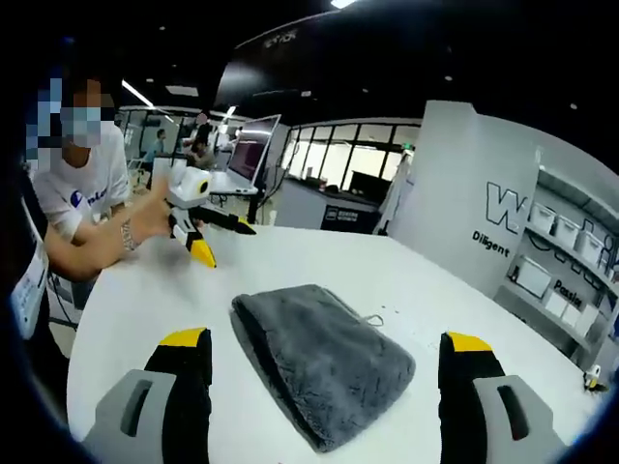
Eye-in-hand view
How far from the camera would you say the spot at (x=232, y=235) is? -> 50.6 centimetres
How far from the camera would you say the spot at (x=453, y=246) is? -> 204.2 centimetres
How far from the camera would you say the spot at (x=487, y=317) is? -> 38.5 centimetres
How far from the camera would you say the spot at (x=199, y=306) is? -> 24.5 centimetres
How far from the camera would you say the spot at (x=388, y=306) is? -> 36.9 centimetres
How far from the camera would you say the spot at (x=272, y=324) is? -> 25.5 centimetres
